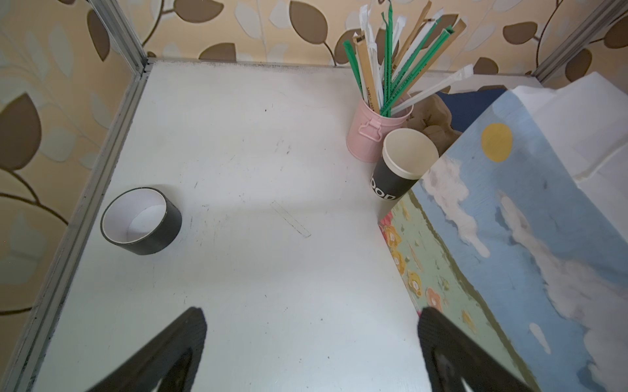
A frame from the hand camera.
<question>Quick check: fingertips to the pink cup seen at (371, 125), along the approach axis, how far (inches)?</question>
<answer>Roughly 13.4 inches</answer>
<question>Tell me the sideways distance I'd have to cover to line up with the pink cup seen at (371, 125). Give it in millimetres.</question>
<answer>110 millimetres right</answer>
